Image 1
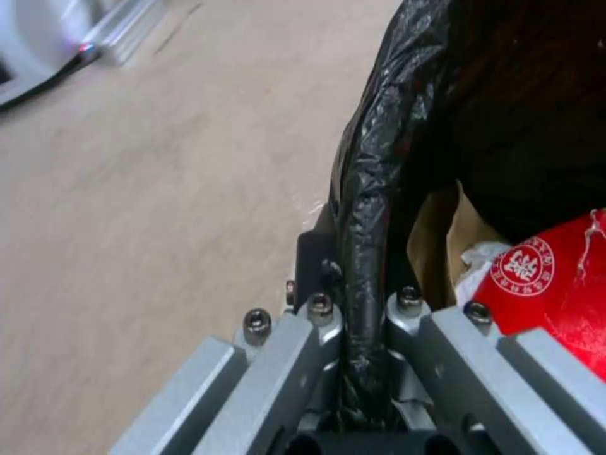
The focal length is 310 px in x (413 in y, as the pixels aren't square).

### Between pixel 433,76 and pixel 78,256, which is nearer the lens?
pixel 433,76

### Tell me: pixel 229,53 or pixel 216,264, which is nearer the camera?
pixel 216,264

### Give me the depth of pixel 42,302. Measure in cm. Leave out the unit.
53.0

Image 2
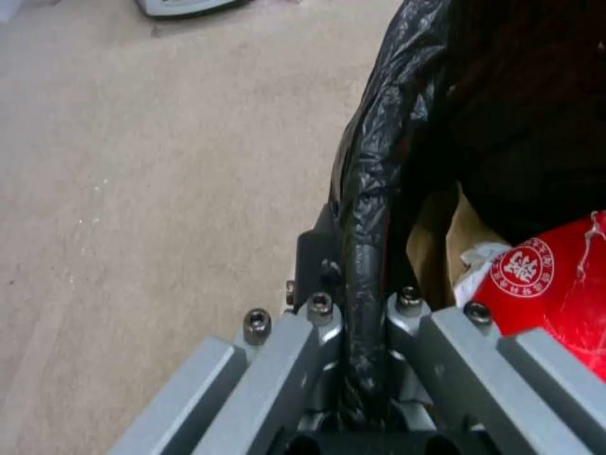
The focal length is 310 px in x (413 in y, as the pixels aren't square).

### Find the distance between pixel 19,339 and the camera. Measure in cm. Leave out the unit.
51.5

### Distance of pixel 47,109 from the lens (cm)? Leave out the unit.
85.7

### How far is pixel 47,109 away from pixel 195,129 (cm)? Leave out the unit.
49.6

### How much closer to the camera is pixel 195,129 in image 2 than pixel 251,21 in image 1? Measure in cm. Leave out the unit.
19.1

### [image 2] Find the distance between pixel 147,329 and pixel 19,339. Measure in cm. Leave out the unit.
23.5

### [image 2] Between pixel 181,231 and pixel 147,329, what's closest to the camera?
pixel 147,329

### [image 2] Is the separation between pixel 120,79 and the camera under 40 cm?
No.

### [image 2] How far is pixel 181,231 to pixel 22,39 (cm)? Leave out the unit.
109.0

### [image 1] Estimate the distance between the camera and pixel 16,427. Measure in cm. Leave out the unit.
43.7

